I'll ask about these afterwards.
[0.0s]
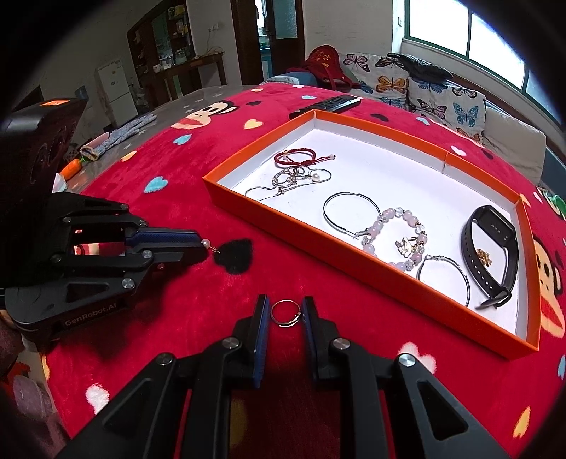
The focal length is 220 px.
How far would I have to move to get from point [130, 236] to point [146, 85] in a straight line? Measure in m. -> approx. 3.461 metres
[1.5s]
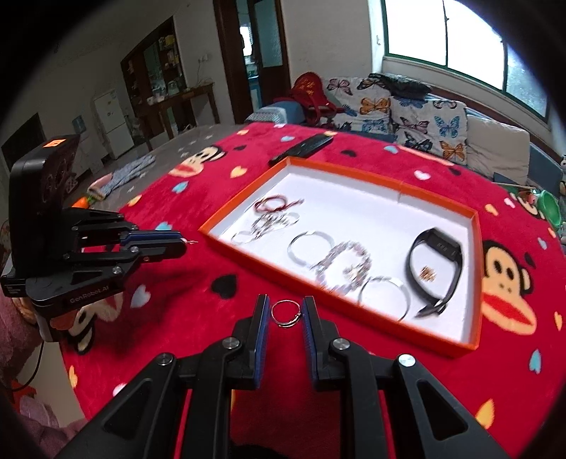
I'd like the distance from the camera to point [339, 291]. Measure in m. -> approx. 0.192 metres
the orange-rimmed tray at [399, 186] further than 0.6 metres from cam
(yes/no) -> no
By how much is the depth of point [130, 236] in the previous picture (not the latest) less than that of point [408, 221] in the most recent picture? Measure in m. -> 0.117 metres
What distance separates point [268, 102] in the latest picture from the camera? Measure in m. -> approx. 2.400 metres
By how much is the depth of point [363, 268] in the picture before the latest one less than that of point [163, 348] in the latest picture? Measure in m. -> 0.046 metres
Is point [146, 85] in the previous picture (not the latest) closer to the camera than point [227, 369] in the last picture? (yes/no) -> no
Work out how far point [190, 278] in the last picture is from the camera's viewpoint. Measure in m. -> approx. 0.223 metres
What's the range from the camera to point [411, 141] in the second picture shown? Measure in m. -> approx. 1.139 metres
